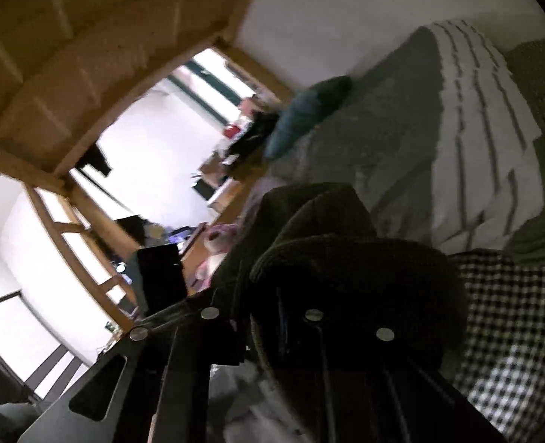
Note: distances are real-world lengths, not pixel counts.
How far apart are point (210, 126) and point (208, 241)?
5.628ft

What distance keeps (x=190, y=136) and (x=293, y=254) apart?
240.0 cm

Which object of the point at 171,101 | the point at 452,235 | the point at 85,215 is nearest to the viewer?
the point at 452,235

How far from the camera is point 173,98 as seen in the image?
2075 millimetres

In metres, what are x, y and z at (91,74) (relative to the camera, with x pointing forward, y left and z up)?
(0.490, 0.624, 0.507)

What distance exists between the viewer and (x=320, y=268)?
94 millimetres

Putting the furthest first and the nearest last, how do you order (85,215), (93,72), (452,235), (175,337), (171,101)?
(171,101) → (85,215) → (93,72) → (452,235) → (175,337)

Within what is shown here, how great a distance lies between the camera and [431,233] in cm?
24.6

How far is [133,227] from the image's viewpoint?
94.1 cm

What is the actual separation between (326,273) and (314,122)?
2.813 feet

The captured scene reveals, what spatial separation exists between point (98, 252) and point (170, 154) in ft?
5.287

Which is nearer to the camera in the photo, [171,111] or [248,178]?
[248,178]

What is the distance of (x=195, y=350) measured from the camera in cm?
6.2

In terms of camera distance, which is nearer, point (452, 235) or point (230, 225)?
point (452, 235)

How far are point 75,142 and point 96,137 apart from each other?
13.4 centimetres

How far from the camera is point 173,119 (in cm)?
210.5

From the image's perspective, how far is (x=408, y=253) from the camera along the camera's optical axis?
3.90 inches

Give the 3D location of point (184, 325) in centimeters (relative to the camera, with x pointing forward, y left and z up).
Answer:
(7.2, 3.0, -3.6)

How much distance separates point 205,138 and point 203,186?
1.700 feet

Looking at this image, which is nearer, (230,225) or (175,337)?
(175,337)

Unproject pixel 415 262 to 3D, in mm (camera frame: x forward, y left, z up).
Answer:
(97, -71, -21)

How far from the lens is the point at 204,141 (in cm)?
219.1

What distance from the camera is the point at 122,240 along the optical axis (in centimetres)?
83.6
